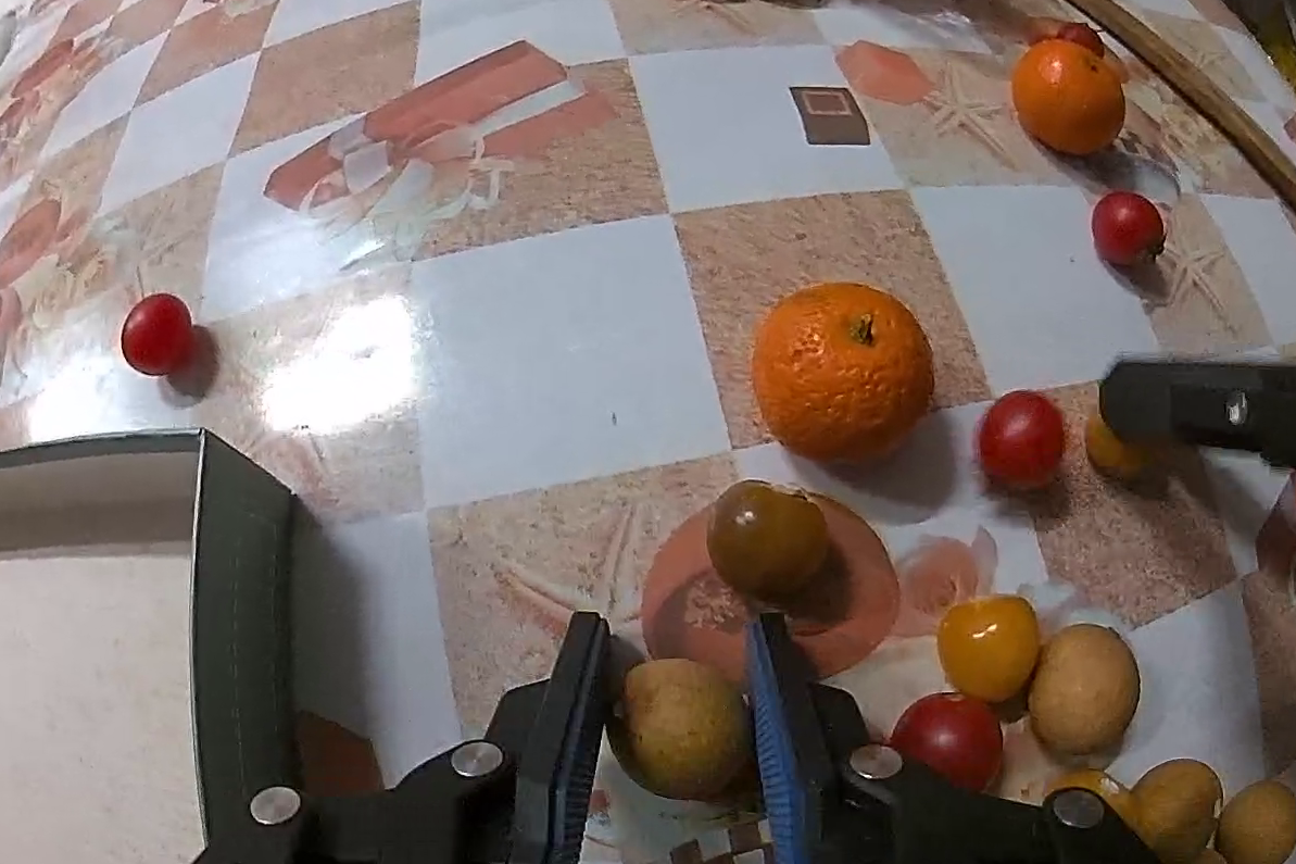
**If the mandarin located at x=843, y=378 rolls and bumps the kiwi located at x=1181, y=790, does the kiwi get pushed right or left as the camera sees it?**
right

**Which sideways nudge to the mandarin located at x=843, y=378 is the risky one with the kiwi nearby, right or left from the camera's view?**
right

